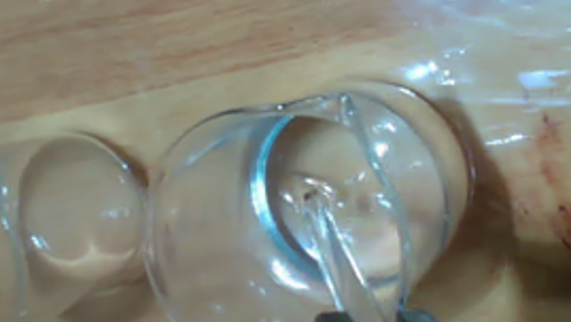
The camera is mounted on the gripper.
1. Pixel <71, 191> farther than pixel <465, 208> by (centimeters)?
About 6.4 cm.
2. Find the distance between pixel <455, 28> and pixel <372, 187>. (Unit: centimeters)
I get 6.8 cm.
3. What distance separates pixel <387, 32> from the camera (centimeters)?
37.5 cm, roughly.
4. What is the direct line distance between pixel <465, 208> and pixel <240, 62> (centimeters)?
My estimate is 10.8 cm.
5. How far off is pixel <372, 187> from whoever took this picture (centimeters)?
It's about 35.9 cm away.
6. Judge whether pixel <240, 62> lies more than 27 cm away from the camera. Reply YES or NO.
YES
7. Let me know the depth of pixel <453, 58>. (Unit: centimeters)
Estimated at 36.7 cm.
